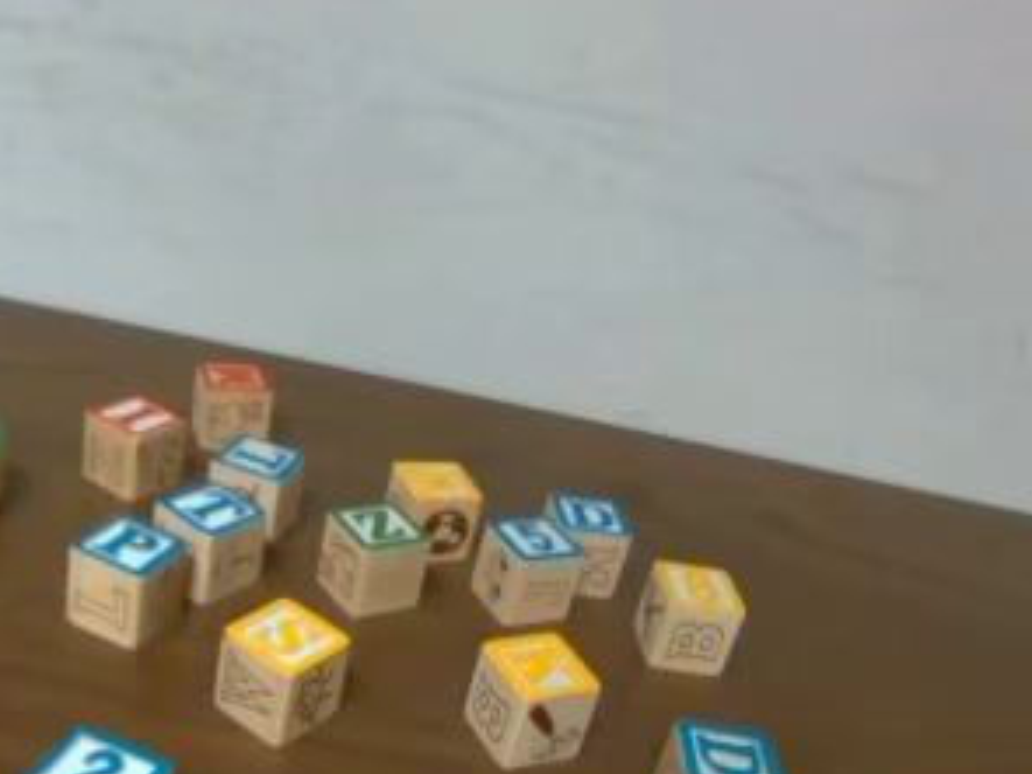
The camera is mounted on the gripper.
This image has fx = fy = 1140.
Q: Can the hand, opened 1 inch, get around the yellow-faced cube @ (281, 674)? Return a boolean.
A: false
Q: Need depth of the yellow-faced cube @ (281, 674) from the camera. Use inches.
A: about 14 inches
